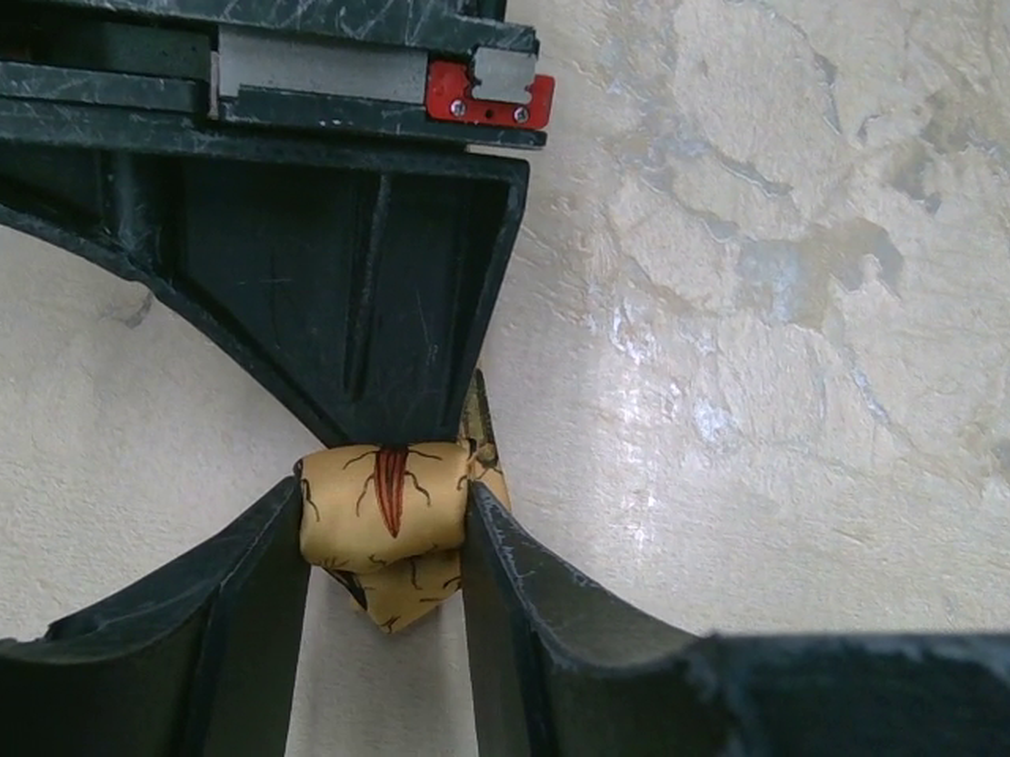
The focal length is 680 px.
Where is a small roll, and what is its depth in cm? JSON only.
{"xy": [387, 499], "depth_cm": 13.2}
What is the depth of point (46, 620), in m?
0.161
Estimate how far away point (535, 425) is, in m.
0.175
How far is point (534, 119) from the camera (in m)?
0.101
